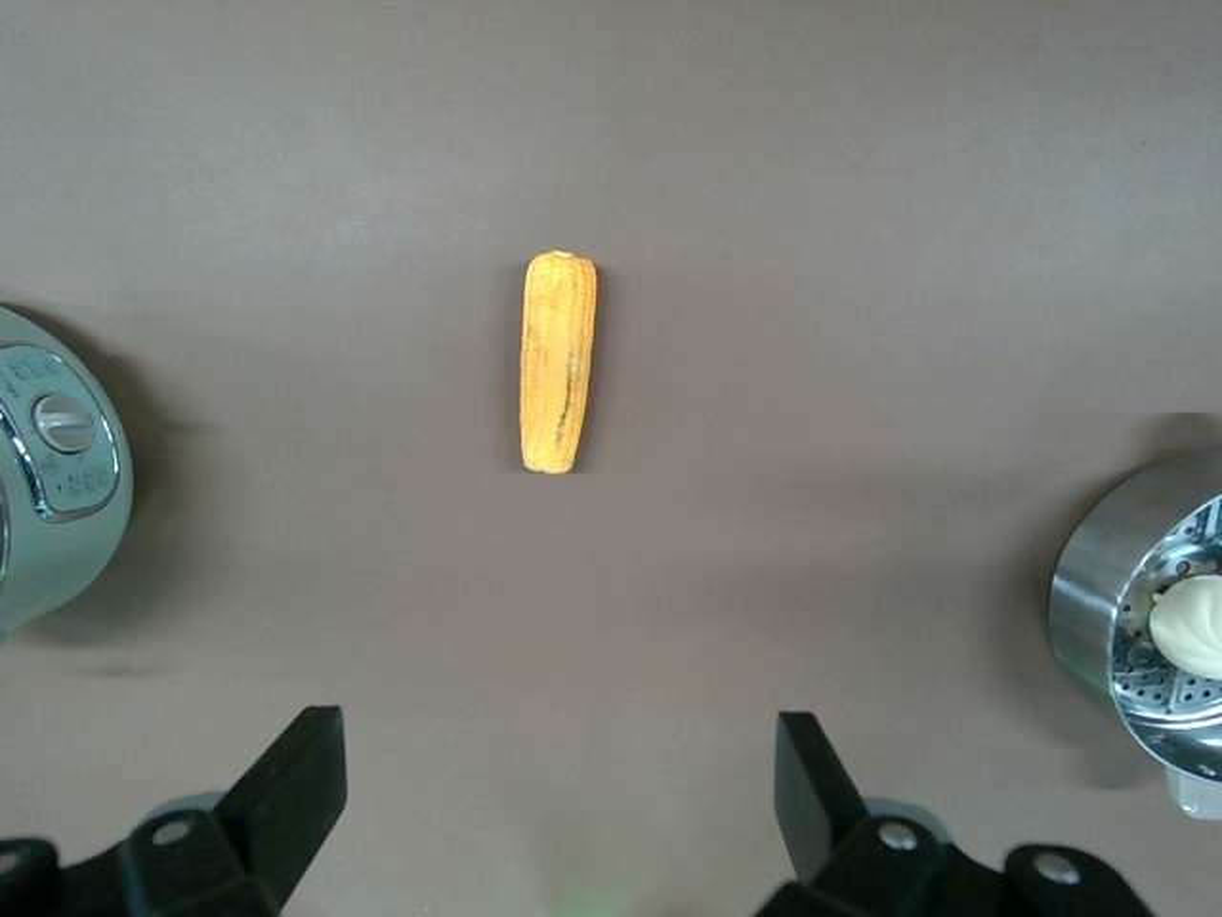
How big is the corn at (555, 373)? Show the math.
Real span ≈ 15.3 cm
Opposite edges: (550, 473), (562, 253)
Span in pixels = sqrt((562 - 550)^2 + (473 - 253)^2) = 220 px
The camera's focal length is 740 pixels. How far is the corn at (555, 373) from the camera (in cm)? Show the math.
Depth = focal length * real span / span in pixels = 740 * 15.3 / 220 = 51.5 cm
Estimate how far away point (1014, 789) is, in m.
0.623
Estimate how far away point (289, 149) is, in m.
0.522
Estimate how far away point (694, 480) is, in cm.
56.9
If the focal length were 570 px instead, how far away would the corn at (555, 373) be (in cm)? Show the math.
Depth = focal length * real span / span in pixels = 570 * 15.3 / 220 = 39.6 cm
